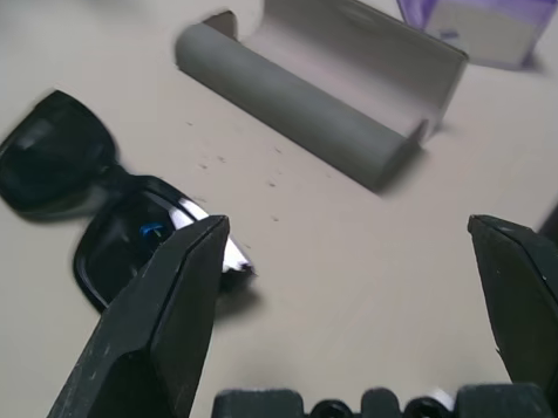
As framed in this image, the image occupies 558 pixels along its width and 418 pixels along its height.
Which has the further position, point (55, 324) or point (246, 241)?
point (246, 241)

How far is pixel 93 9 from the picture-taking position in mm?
318

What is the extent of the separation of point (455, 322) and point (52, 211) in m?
0.177

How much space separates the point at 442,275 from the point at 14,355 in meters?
0.172

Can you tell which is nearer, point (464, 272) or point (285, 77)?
point (464, 272)

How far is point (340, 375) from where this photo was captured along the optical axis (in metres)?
0.172

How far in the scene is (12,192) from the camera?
0.200 m

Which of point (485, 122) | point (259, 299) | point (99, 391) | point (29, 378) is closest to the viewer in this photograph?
point (99, 391)

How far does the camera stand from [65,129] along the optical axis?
0.210 m

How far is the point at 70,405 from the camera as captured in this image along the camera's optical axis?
0.227 ft

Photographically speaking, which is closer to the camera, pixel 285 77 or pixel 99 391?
pixel 99 391

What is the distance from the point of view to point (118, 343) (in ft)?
0.257

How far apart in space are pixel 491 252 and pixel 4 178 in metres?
0.195

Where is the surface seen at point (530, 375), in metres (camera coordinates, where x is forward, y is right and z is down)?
(0.088, 0.049, 0.033)

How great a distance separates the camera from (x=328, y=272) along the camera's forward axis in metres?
0.202

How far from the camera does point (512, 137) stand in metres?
0.300

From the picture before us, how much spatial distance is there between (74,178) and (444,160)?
0.655 feet

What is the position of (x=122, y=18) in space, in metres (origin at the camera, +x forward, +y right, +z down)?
(0.318, -0.107, -0.132)

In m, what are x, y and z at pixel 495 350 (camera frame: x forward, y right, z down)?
(0.189, 0.090, 0.059)

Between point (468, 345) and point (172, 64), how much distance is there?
23.0cm

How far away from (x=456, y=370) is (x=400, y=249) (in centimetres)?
5.9

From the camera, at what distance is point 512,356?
0.314ft

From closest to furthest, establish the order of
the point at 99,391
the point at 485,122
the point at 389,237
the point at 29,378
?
the point at 99,391
the point at 29,378
the point at 389,237
the point at 485,122
